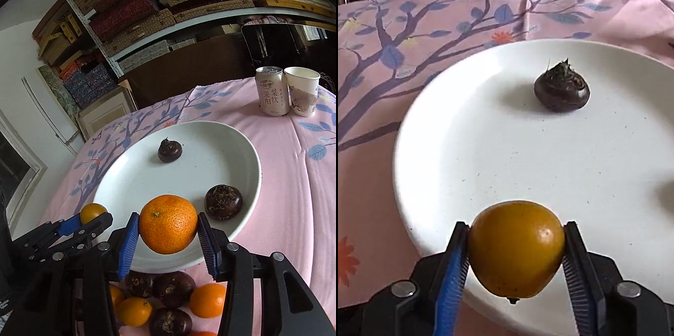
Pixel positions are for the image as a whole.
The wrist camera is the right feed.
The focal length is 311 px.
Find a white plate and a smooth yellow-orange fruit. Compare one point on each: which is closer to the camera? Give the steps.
White plate: pixel (469, 167), depth ≈ 20.1 cm
Smooth yellow-orange fruit: pixel (516, 257), depth ≈ 9.7 cm
Compare the depths: 9.7 < 20.1
Closer to the camera: smooth yellow-orange fruit
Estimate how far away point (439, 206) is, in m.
0.170
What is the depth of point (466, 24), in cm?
35.5
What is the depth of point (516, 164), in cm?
20.8
